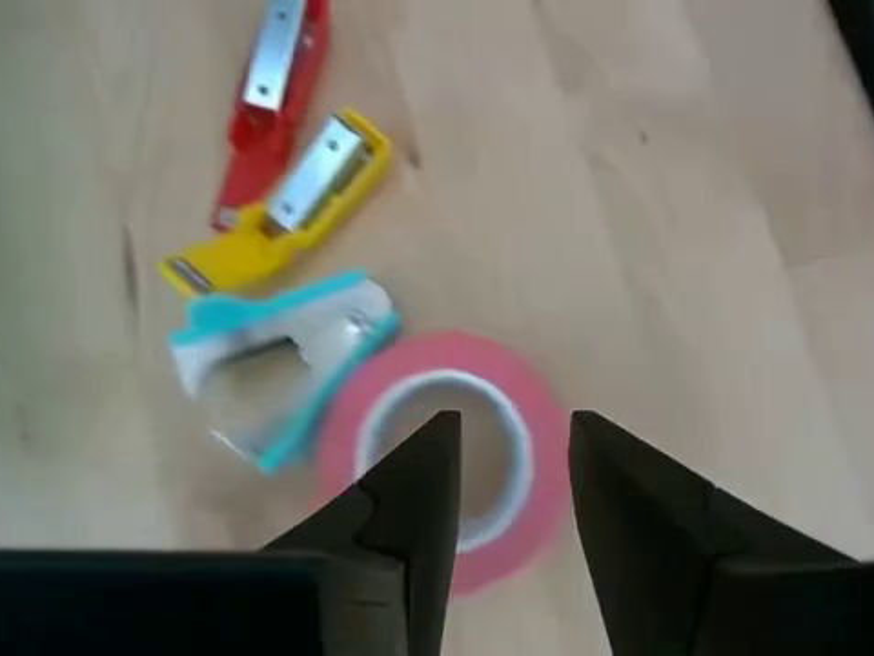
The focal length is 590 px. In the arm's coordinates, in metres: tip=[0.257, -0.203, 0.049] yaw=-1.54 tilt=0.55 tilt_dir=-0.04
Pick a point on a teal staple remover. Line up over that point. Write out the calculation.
Teal staple remover: at (275, 358)
Going straight down, the gripper lands at: (487, 443)
Offset right in the image ~ -0.061 m
Offset up in the image ~ 0.024 m
Image right, in the arm's axes = (cos(yaw), sin(yaw)) = (cos(-1.54), sin(-1.54)) = (0.031, -1.000)
Image up, in the arm's axes = (-sin(yaw), cos(yaw)) = (1.000, 0.031)
Move = offset right * image right + offset up * image up = -0.061 * (0.031, -1.000) + 0.024 * (1.000, 0.031) = (0.022, 0.062) m
Goal = tip + move = (0.257, -0.203) + (0.022, 0.062) = (0.279, -0.141) m
Length of the move = sqrt(0.022**2 + 0.062**2) = 0.066 m
Lined up before moving (within 0.02 m)? 0.066 >= 0.02, so no
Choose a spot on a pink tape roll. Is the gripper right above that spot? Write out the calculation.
Pink tape roll: at (450, 352)
Going straight down, the gripper lands at: (487, 443)
Offset right in the image ~ -0.010 m
Offset up in the image ~ 0.024 m
Image right, in the arm's axes = (cos(yaw), sin(yaw)) = (cos(-1.54), sin(-1.54)) = (0.031, -1.000)
Image up, in the arm's axes = (-sin(yaw), cos(yaw)) = (1.000, 0.031)
Move = offset right * image right + offset up * image up = -0.010 * (0.031, -1.000) + 0.024 * (1.000, 0.031) = (0.024, 0.011) m
Goal = tip + move = (0.257, -0.203) + (0.024, 0.011) = (0.281, -0.192) m
Length of the move = sqrt(0.024**2 + 0.011**2) = 0.026 m
Lined up (within 0.02 m)? 0.026 >= 0.02, so no
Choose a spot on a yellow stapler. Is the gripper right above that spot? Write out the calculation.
Yellow stapler: at (281, 205)
Going straight down, the gripper lands at: (487, 443)
Offset right in the image ~ -0.058 m
Offset up in the image ~ 0.066 m
Image right, in the arm's axes = (cos(yaw), sin(yaw)) = (cos(-1.54), sin(-1.54)) = (0.031, -1.000)
Image up, in the arm's axes = (-sin(yaw), cos(yaw)) = (1.000, 0.031)
Move = offset right * image right + offset up * image up = -0.058 * (0.031, -1.000) + 0.066 * (1.000, 0.031) = (0.064, 0.060) m
Goal = tip + move = (0.257, -0.203) + (0.064, 0.060) = (0.321, -0.143) m
Length of the move = sqrt(0.064**2 + 0.060**2) = 0.088 m
Lined up (within 0.02 m)? 0.088 >= 0.02, so no
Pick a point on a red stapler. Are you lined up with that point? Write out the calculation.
Red stapler: at (274, 95)
Going straight down, the gripper lands at: (487, 443)
Offset right in the image ~ -0.062 m
Offset up in the image ~ 0.099 m
Image right, in the arm's axes = (cos(yaw), sin(yaw)) = (cos(-1.54), sin(-1.54)) = (0.031, -1.000)
Image up, in the arm's axes = (-sin(yaw), cos(yaw)) = (1.000, 0.031)
Move = offset right * image right + offset up * image up = -0.062 * (0.031, -1.000) + 0.099 * (1.000, 0.031) = (0.097, 0.065) m
Goal = tip + move = (0.257, -0.203) + (0.097, 0.065) = (0.354, -0.138) m
Length of the move = sqrt(0.097**2 + 0.065**2) = 0.117 m
Lined up (within 0.02 m)? 0.117 >= 0.02, so no
